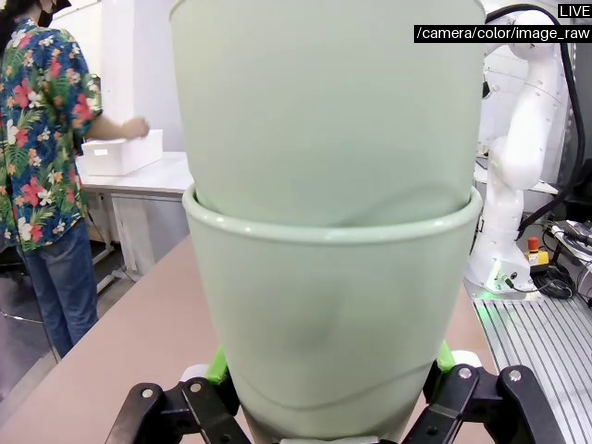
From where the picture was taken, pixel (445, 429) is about 7 cm away.
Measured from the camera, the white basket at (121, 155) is 126 cm away.
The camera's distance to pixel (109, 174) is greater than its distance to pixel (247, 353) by 122 cm.
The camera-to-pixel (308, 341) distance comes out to 7 cm.
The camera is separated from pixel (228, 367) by 11 cm.
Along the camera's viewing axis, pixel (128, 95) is 165 cm out.
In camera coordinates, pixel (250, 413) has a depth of 10 cm.
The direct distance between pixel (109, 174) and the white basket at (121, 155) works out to 12 cm.
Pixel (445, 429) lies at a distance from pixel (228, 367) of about 7 cm.
